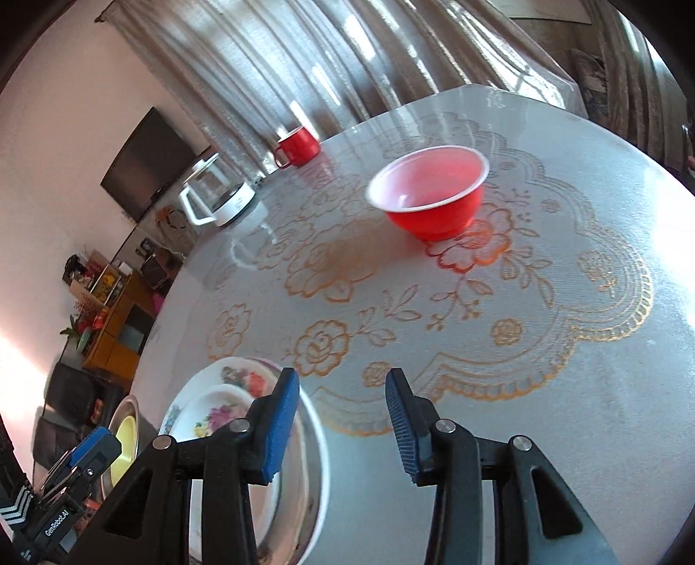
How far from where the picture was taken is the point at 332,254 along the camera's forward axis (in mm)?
295

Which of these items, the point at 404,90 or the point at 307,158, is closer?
the point at 307,158

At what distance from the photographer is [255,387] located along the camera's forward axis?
0.179 metres

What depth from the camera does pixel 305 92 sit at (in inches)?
49.68

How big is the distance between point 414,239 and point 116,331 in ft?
9.484

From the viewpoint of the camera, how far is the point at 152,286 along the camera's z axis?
2268 millimetres

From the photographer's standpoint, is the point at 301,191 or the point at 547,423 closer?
the point at 547,423

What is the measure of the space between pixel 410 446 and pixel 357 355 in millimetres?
124

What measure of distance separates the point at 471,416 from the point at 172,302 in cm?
60.4

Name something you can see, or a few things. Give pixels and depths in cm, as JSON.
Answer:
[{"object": "light red bowl", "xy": [430, 196], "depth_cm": 25.3}]

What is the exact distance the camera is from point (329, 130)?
1464mm

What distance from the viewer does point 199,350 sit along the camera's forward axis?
12.93 inches

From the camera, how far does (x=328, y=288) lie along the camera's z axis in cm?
26.4

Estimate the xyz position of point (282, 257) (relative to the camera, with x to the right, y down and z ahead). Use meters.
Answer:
(-0.079, -0.062, 0.352)

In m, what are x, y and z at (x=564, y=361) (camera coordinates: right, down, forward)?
(0.133, 0.035, 0.116)

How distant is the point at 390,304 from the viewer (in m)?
0.212

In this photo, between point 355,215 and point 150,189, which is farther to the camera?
point 150,189

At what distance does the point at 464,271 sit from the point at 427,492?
0.158m
